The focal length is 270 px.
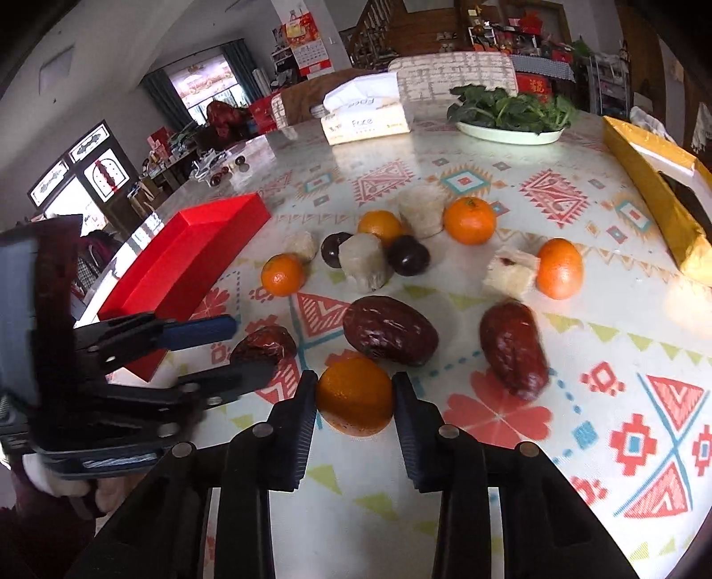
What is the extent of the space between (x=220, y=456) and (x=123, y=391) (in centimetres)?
6.7

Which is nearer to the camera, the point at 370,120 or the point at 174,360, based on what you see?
the point at 174,360

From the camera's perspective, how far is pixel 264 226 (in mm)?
302

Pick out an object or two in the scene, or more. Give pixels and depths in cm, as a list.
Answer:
- tangerine (355, 394): 10.4 cm

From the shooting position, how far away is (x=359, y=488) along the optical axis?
0.111 metres

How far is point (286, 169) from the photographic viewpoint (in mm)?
415

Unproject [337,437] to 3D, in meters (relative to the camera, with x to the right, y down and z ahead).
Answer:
(-0.007, 0.067, 0.131)

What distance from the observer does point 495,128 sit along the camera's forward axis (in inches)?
10.38

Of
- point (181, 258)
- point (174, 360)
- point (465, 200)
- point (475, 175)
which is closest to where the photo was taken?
point (465, 200)

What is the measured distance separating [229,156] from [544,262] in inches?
38.39

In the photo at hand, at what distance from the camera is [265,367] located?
140 millimetres

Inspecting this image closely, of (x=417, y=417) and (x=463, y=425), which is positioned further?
(x=463, y=425)

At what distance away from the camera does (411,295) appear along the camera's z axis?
0.172 metres

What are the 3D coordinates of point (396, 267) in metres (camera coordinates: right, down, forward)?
(0.028, -0.026, 0.171)

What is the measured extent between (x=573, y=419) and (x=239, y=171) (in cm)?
69.3

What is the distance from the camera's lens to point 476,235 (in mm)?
164

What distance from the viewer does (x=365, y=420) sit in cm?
10.4

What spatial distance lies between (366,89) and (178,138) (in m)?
4.107
